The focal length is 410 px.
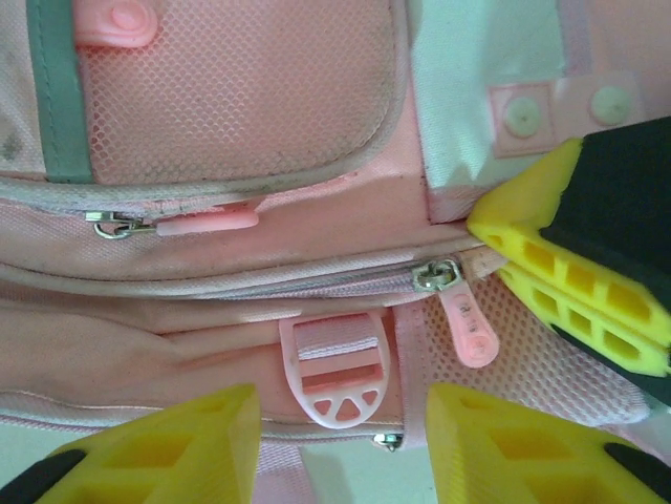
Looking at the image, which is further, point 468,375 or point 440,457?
point 468,375

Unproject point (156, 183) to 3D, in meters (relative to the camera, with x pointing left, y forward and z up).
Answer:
(0.048, 0.110, 0.018)

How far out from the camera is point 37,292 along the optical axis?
0.119 meters

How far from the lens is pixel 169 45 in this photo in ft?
0.384

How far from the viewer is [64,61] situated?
4.31 inches

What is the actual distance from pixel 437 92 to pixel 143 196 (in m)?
0.092

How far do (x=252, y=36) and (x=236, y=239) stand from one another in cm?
6.1

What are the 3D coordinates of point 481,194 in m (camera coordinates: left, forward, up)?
(-0.045, 0.128, 0.018)

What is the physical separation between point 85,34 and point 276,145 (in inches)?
2.34

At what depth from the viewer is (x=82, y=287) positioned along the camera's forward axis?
11.7 cm

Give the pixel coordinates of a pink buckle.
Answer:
(336, 368)

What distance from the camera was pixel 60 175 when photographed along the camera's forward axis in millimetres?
108

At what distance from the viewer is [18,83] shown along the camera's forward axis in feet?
0.353

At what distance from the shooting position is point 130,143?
4.41 inches

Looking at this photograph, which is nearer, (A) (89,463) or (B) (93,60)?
(A) (89,463)

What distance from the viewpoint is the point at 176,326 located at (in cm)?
12.2

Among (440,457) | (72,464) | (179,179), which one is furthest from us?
(179,179)

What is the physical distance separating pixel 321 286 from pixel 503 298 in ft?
0.198
